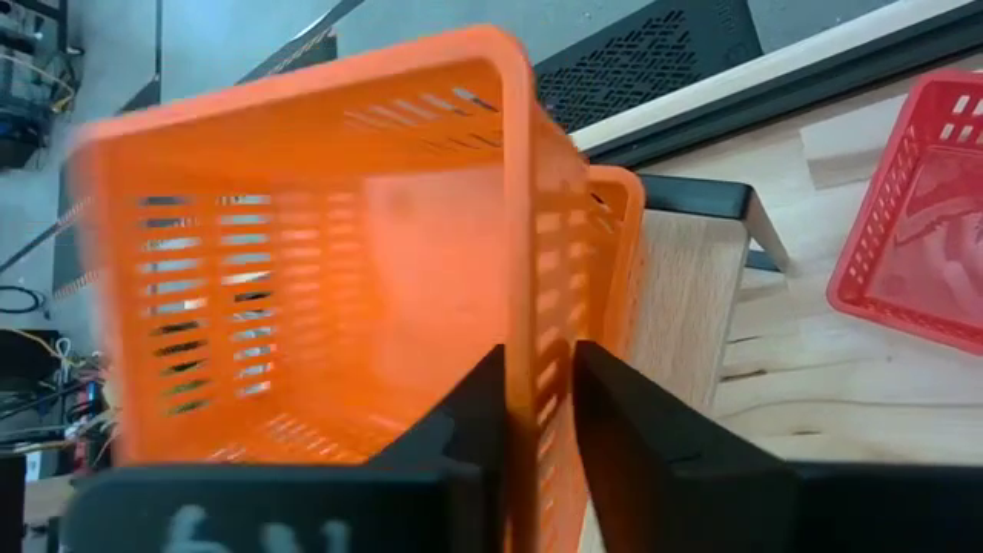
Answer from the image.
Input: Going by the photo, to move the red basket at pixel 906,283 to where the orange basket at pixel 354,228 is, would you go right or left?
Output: left
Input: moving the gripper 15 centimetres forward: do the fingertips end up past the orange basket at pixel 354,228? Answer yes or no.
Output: yes
